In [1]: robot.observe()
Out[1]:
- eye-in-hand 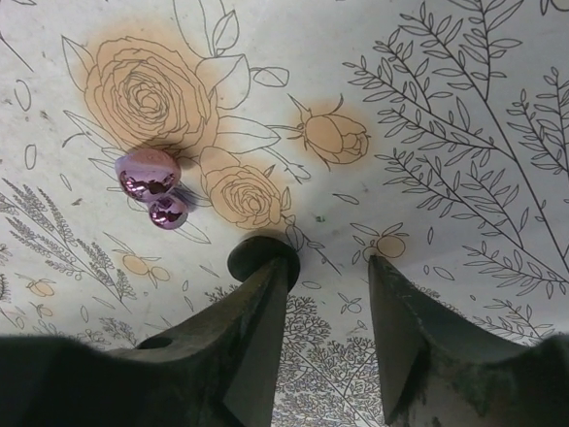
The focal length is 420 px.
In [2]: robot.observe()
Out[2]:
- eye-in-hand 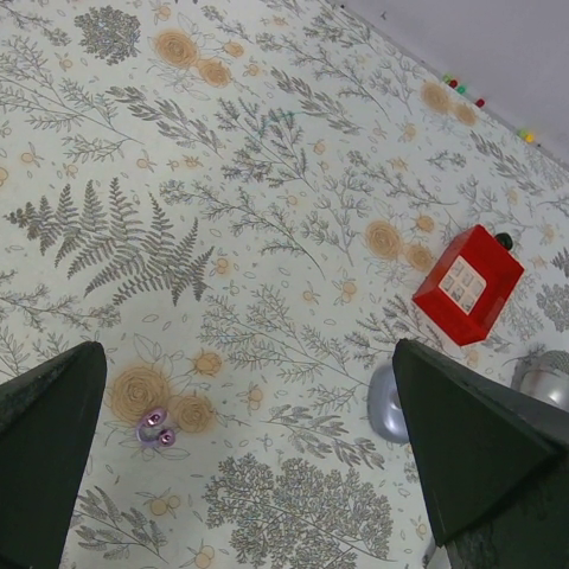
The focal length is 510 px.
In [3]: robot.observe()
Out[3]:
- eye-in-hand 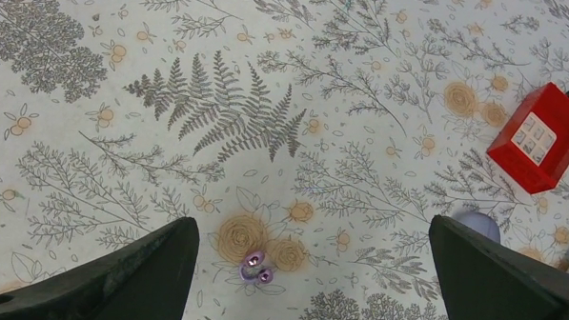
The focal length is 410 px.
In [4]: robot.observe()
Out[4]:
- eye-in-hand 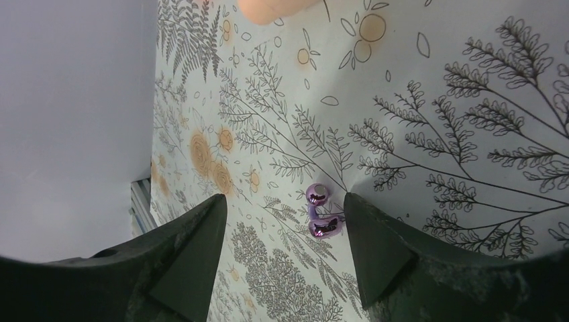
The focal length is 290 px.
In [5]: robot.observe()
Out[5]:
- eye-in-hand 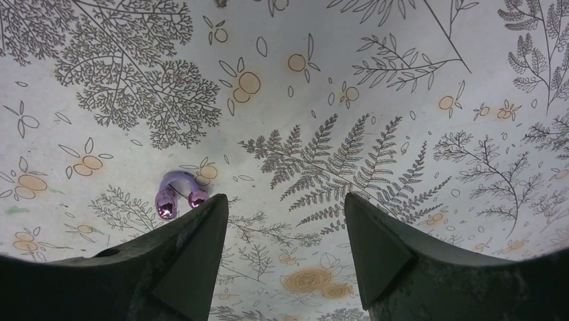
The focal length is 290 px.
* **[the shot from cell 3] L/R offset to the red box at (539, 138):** Right 0.24 meters.
